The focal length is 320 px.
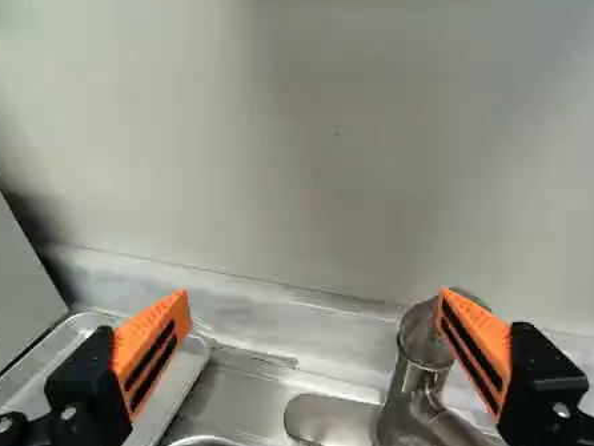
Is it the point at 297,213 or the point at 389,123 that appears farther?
the point at 297,213

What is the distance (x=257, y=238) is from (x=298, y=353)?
0.173m

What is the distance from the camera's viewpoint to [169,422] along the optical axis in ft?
1.210

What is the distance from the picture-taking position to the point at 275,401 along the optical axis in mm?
390

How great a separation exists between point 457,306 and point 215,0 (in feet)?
0.976

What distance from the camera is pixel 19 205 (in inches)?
19.56

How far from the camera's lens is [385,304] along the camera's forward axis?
1.282 ft

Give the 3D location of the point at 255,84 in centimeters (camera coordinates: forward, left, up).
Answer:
(29.9, 3.9, 12.8)

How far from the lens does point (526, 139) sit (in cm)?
25.6

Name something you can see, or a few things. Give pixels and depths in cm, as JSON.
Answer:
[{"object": "faucet", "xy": [405, 402], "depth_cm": 27.4}]

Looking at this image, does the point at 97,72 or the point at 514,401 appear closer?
the point at 514,401

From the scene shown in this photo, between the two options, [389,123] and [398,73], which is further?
[389,123]

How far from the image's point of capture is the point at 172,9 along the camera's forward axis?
0.286 meters

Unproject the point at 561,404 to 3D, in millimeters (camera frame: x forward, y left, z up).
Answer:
(99, -88, -61)

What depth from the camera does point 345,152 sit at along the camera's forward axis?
30.8cm

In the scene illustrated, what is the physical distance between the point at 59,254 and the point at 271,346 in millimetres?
357

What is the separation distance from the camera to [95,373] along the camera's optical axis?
11.1 centimetres

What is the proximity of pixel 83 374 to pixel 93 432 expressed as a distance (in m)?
0.019
